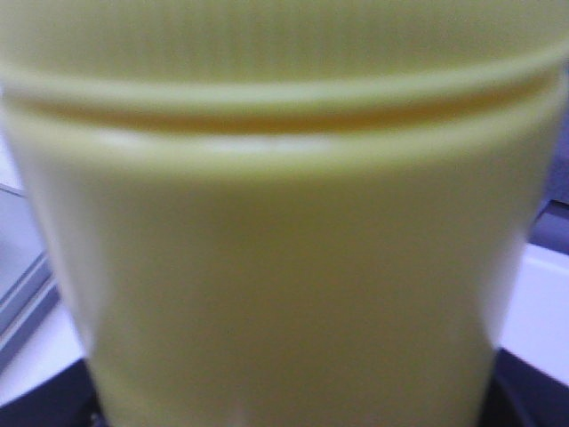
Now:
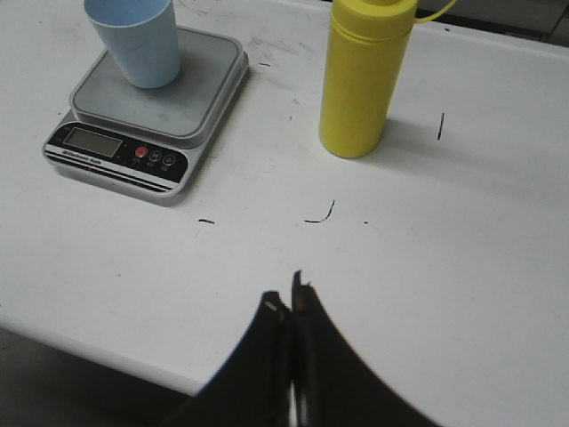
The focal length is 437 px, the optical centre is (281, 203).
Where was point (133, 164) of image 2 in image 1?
out of view
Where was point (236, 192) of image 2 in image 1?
out of view
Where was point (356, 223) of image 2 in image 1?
out of view
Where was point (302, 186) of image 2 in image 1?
out of view
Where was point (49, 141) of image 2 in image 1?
out of view
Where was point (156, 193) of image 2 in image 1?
out of view
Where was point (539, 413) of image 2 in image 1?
out of view
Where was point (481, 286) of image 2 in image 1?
out of view
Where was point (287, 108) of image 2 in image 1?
hidden
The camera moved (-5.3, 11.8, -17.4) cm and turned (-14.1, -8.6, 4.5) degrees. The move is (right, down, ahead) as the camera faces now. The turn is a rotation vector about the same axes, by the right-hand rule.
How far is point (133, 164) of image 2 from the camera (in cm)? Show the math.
Match in image 1: out of view, so can't triangulate
Depth ~ 41.5 cm
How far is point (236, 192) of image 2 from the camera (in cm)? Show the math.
Match in image 1: out of view, so can't triangulate
Depth ~ 42.3 cm
